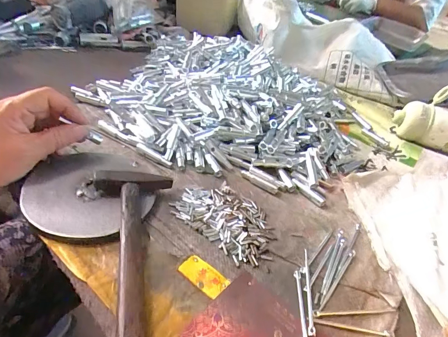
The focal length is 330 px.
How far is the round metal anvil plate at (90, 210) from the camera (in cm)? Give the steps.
Opposite edges: (32, 171), (147, 171)
True span ≈ 12.2 cm
Apparent span = 147 - 32 = 115 px
Distance = focal length × true span / apparent span = 330 × 12.2 / 115 = 35.0 cm
